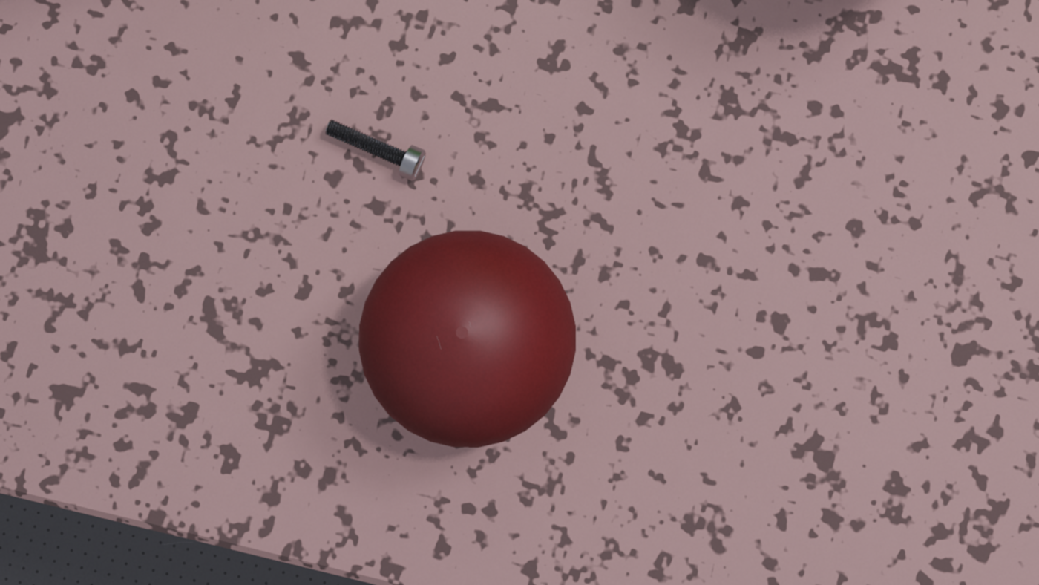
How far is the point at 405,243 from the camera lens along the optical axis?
36.8 centimetres

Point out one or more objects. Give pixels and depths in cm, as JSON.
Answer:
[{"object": "bolt", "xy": [380, 148], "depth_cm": 36.3}]

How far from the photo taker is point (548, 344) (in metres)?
0.317

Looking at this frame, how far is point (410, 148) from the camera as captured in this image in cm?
36.1

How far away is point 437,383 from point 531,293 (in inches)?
1.26

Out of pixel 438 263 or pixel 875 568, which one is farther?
pixel 875 568

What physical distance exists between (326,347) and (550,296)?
0.256 ft

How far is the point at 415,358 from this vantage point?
0.311 meters

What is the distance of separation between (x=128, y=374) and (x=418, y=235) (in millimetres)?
91

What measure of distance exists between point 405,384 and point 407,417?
1.2 cm

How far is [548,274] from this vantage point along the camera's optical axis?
0.327 metres

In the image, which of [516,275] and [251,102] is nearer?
[516,275]

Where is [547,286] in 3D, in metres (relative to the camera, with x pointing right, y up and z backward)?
(0.007, 0.002, -0.322)

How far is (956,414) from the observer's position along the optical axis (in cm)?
36.2

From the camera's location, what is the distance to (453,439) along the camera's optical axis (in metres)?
0.323

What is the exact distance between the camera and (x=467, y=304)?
1.016ft

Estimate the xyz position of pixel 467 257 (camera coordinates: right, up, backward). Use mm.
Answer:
(-13, 9, -317)
